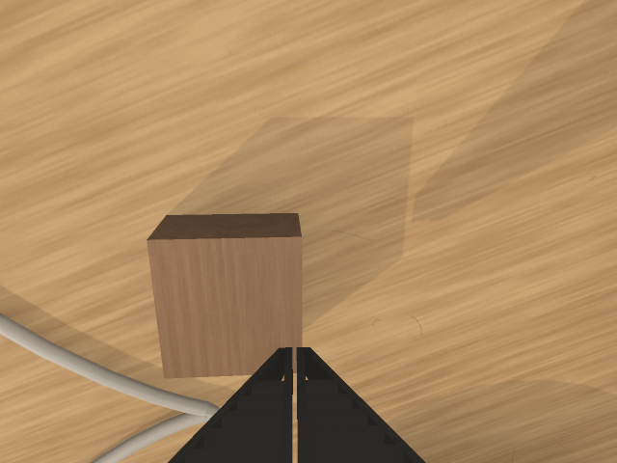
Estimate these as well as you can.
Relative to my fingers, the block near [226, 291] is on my left.
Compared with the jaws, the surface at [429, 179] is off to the right.
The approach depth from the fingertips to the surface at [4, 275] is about 1 inch.
